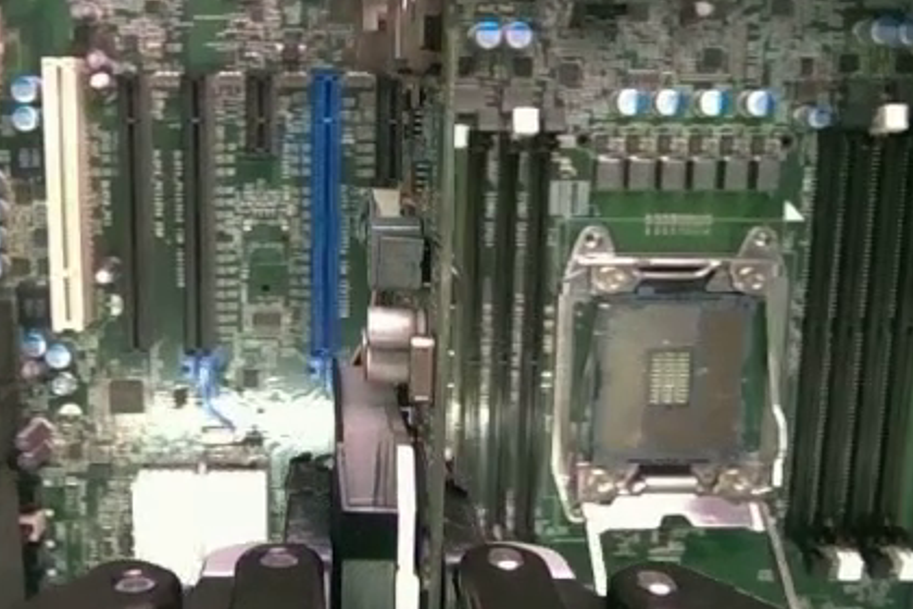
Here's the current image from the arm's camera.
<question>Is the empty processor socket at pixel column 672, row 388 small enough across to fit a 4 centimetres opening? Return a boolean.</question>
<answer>false</answer>
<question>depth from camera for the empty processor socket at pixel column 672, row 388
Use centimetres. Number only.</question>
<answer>28.5</answer>
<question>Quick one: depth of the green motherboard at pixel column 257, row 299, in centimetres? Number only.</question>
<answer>28.1</answer>
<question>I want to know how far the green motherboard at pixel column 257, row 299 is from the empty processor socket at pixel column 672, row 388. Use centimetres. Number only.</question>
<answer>14.2</answer>
